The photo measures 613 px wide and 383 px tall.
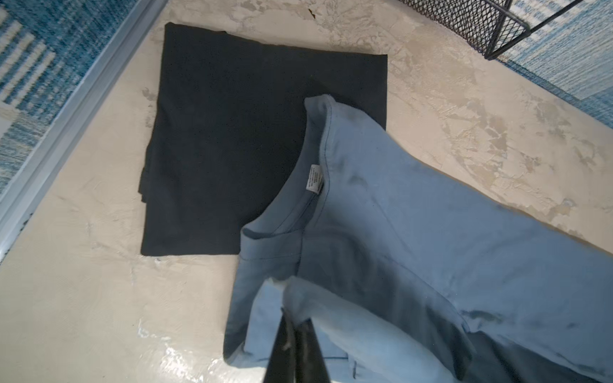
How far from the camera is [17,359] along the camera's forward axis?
0.689 ft

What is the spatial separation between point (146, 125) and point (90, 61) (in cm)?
14.2

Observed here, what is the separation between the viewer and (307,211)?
0.830 feet

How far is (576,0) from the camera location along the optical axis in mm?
188

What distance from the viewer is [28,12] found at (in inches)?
8.36

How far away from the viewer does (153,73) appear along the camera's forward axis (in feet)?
0.871

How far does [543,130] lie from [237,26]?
450mm

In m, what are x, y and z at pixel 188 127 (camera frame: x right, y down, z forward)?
(-0.125, -0.063, 0.245)

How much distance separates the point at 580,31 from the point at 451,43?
0.481ft

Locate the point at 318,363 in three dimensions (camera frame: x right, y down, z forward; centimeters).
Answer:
(0.3, 4.5, 6.8)

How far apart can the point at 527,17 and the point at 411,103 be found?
0.189 m

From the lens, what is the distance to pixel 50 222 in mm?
228

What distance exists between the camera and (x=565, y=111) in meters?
0.379

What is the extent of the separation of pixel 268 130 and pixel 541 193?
15.11 inches

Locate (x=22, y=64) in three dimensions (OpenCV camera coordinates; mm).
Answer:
(-290, -121, 227)

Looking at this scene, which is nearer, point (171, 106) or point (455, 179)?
point (171, 106)

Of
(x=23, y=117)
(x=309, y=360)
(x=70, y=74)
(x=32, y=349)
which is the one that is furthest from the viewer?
(x=70, y=74)

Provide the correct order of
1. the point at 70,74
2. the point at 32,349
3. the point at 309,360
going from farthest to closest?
the point at 70,74, the point at 32,349, the point at 309,360

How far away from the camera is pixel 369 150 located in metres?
0.262

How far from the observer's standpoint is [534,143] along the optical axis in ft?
1.178

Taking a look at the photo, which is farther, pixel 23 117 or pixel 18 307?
pixel 23 117

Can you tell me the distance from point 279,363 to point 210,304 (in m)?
0.213

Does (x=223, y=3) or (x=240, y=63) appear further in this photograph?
(x=223, y=3)
